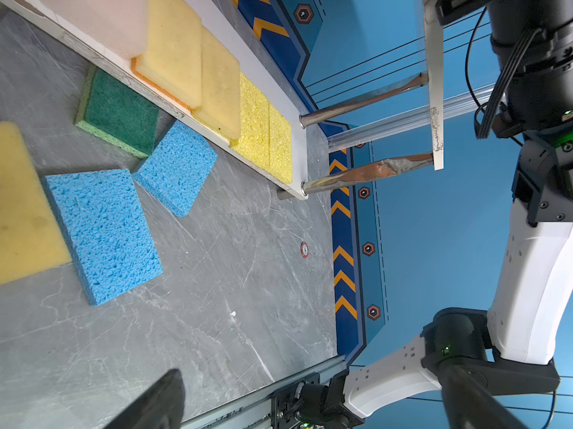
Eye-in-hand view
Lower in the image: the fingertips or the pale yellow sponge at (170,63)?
The fingertips.

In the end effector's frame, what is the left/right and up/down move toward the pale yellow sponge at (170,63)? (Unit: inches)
Left: 5.9 in and up: 4.4 in.

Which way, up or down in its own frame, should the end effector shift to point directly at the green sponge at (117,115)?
Up.

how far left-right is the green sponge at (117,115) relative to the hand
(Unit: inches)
Left: 8.4 in.

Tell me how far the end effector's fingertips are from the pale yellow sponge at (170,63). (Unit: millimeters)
Around 329 mm.

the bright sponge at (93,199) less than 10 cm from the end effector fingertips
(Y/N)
N.

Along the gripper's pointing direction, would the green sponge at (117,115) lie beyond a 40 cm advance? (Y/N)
N.

